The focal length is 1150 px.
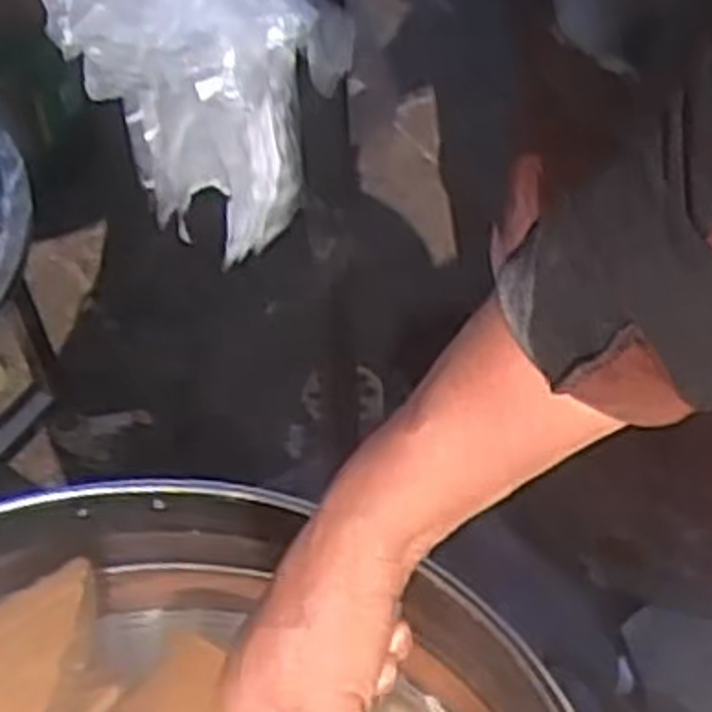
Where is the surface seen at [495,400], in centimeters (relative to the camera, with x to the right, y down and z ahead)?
(5.3, 1.7, 43.2)

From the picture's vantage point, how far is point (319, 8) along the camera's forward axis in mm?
651

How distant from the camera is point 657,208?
1.305 ft

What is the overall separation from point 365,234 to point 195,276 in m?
0.260

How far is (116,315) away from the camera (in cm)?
166.2

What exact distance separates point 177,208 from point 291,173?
0.297 ft

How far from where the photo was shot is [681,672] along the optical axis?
1260 millimetres

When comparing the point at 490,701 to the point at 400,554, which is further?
the point at 490,701

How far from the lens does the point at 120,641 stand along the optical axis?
0.766m

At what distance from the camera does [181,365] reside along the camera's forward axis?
5.592 feet

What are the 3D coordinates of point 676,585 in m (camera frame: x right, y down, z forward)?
(0.354, 0.255, 1.262)

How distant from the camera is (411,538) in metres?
0.463

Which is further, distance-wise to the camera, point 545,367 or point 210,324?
point 210,324

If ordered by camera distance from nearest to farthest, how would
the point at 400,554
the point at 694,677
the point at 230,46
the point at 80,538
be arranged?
the point at 400,554, the point at 230,46, the point at 80,538, the point at 694,677

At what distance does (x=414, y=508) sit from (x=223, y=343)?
129.0 centimetres

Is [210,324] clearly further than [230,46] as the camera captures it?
Yes

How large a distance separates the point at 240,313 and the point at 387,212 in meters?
0.274

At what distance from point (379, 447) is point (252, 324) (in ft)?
4.204

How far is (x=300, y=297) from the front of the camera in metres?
1.733

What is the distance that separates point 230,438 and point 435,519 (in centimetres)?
115.9

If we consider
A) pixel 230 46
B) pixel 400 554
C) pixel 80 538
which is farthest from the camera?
pixel 80 538

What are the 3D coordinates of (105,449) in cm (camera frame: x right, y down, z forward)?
(-31.7, 11.9, 147.7)

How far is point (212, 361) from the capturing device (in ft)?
5.637
